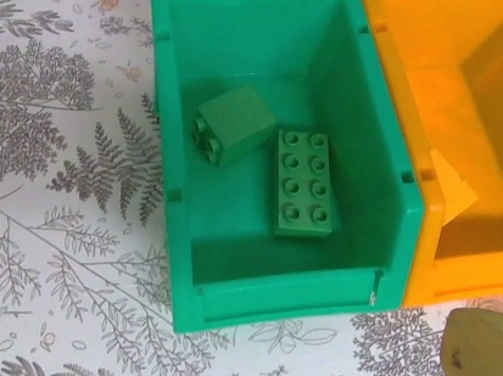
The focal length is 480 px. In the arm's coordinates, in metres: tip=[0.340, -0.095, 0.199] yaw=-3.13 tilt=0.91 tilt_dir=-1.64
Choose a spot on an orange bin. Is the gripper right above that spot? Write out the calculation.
Orange bin: pixel (481, 59)
Spot straight below the gripper: (169, 374)
Error right in the image ≈ 0.215 m
Error up in the image ≈ 0.200 m
Image right, in the arm's axes = (cos(yaw), sin(yaw)) = (cos(-3.13), sin(-3.13)) = (-1.000, -0.012)
Image up, in the arm's axes = (-sin(yaw), cos(yaw)) = (0.012, -1.000)
Move = error right × image right + error up × image up = 0.215 × (-1.000, -0.012) + 0.200 × (0.012, -1.000) = (-0.213, -0.203) m
Target = tip + move = (0.340, -0.095) + (-0.213, -0.203) = (0.127, -0.298) m
Distance to move = √((-0.213)² + (-0.203)²) = 0.294 m
Lined up (within 0.02 m)? 0.294 ≥ 0.02, so no
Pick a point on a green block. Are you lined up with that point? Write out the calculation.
Green block: pixel (233, 123)
Spot straight below the gripper: (169, 374)
Error right in the image ≈ 0.035 m
Error up in the image ≈ 0.137 m
Image right, in the arm's axes = (cos(yaw), sin(yaw)) = (cos(-3.13), sin(-3.13)) = (-1.000, -0.012)
Image up, in the arm's axes = (-sin(yaw), cos(yaw)) = (0.012, -1.000)
Move = error right × image right + error up × image up = 0.035 × (-1.000, -0.012) + 0.137 × (0.012, -1.000) = (-0.033, -0.137) m
Target = tip + move = (0.340, -0.095) + (-0.033, -0.137) = (0.307, -0.232) m
Distance to move = √((-0.033)² + (-0.137)²) = 0.141 m
Lined up (within 0.02 m)? 0.141 ≥ 0.02, so no
